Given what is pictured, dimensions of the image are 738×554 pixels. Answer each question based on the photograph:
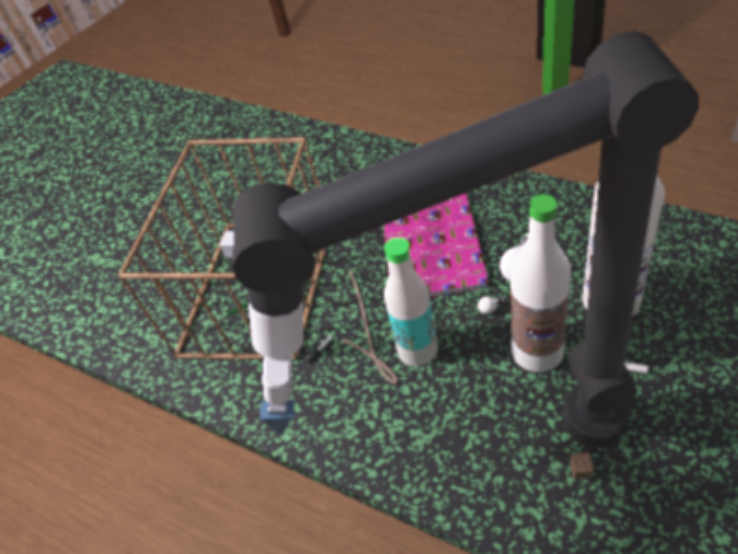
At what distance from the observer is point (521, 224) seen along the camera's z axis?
44.53 inches

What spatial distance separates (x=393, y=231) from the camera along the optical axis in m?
1.154

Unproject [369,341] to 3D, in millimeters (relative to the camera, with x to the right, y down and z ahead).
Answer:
(2, 98, 1019)

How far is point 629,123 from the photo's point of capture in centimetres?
45.6

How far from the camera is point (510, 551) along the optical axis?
0.786m

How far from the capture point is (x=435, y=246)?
3.653ft

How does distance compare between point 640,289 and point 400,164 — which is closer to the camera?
point 400,164

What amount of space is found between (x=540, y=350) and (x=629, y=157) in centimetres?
44.4

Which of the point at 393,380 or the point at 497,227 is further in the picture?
the point at 497,227

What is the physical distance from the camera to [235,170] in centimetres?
136.2

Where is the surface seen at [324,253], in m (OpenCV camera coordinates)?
(-0.075, -0.041, 1.158)

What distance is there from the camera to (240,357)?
3.416 ft

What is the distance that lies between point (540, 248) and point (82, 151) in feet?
3.655

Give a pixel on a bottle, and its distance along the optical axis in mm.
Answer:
(540, 292), 799 mm

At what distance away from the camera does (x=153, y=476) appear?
5.853 feet

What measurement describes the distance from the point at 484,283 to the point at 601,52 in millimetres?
593

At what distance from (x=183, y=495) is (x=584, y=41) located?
2191 mm

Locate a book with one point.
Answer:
[443,248]
